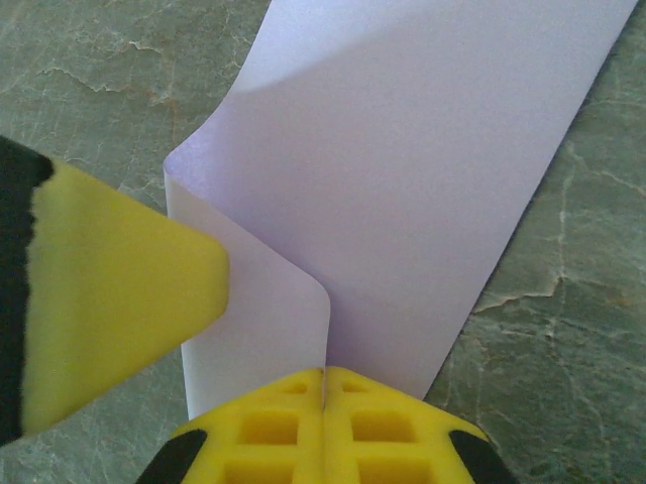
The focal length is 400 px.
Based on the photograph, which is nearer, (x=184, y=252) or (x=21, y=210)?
(x=21, y=210)

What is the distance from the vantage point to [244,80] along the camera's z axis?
0.13m

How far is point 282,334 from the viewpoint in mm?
105

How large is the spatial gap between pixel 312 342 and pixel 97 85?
0.15 m

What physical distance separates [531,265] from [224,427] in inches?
2.63

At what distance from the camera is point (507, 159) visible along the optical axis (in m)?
0.09

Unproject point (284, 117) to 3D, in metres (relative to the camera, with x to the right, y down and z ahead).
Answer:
(-0.013, -0.036, 0.118)

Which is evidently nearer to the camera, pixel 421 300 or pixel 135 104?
pixel 421 300

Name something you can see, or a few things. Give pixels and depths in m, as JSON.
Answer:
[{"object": "sheet", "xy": [424, 171], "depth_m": 0.096}]

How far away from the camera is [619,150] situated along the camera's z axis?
7.8cm

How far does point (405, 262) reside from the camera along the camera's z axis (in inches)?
3.69

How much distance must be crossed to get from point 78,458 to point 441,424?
0.13m

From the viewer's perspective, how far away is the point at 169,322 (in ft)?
0.22

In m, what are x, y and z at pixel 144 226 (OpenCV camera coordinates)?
(-0.029, -0.002, 0.062)

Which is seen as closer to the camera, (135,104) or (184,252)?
(184,252)

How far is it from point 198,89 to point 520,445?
5.51 inches

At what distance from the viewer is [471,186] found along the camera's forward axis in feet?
0.29

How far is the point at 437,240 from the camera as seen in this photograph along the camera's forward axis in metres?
0.09
